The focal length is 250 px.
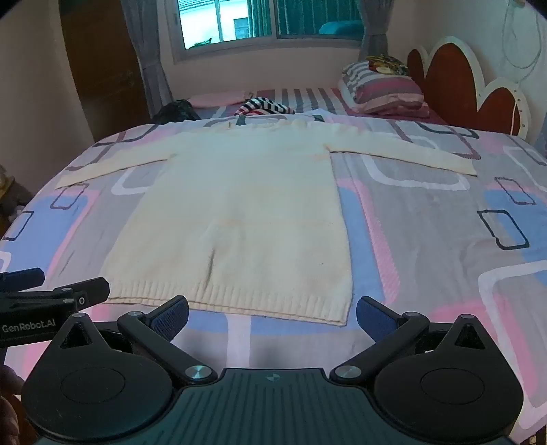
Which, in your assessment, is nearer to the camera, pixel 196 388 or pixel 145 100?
pixel 196 388

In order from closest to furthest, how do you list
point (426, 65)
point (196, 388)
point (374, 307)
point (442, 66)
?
point (196, 388) < point (374, 307) < point (442, 66) < point (426, 65)

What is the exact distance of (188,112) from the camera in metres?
1.099

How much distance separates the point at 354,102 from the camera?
1.420 m

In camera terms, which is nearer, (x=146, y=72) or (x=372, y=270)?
(x=372, y=270)

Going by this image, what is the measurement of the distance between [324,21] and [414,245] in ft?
7.189

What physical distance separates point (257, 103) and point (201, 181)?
0.828m

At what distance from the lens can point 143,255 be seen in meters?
0.343

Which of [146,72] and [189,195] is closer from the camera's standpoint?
[189,195]

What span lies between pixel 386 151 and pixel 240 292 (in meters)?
0.453

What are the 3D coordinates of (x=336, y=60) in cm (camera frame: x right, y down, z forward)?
(51.4, -145.6, 169.4)

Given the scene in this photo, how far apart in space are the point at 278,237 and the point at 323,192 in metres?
0.125

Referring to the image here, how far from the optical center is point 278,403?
0.156ft

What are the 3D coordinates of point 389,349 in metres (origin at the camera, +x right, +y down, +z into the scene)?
(0.035, 0.034, 0.066)

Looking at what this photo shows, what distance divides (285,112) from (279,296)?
1.062 m

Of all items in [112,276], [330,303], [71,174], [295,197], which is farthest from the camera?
[71,174]

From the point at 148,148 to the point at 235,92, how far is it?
1.539m

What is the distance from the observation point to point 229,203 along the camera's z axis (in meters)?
0.416

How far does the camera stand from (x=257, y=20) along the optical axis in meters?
1.564

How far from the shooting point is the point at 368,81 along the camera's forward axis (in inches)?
51.70

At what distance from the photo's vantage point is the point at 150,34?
4.640 feet

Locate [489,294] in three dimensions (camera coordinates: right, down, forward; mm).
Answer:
(301, 80, 254)

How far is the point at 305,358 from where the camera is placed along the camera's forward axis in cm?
23.8
